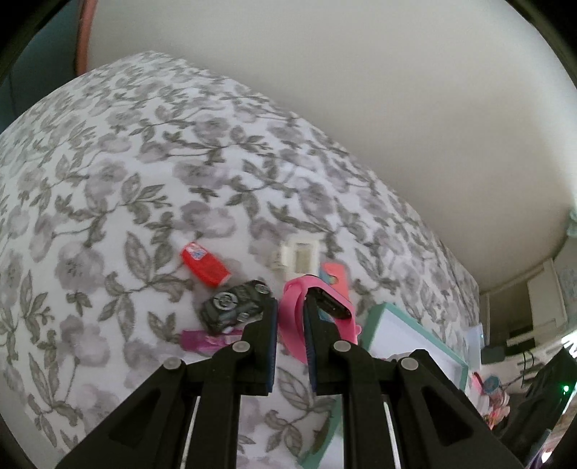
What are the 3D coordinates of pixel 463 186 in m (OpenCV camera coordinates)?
(0.410, -0.144, 0.382)

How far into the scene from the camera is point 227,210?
10.22 inches

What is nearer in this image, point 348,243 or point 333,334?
point 333,334

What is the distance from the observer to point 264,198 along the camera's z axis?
29.0cm

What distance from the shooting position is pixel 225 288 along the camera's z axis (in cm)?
21.9

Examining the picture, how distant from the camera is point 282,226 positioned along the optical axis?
0.282 metres

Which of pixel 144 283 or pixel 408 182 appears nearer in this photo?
pixel 144 283

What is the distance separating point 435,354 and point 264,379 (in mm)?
376

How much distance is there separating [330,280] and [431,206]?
1.277 feet

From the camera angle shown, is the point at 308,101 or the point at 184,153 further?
the point at 308,101

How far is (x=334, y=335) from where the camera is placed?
0.299 feet

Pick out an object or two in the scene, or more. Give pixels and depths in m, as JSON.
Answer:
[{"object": "cream clip", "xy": [301, 254], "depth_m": 0.246}, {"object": "red tube", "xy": [204, 263], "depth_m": 0.203}, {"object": "dark toy car", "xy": [234, 310], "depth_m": 0.184}, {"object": "floral bedspread", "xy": [108, 188], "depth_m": 0.202}]

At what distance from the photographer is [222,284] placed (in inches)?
8.65

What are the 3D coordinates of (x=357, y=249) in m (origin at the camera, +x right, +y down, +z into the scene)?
(0.102, 0.003, 0.314)

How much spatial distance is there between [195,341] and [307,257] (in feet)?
0.477

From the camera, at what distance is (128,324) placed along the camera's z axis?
0.162m

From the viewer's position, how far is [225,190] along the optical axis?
0.888 feet

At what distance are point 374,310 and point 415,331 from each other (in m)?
0.090
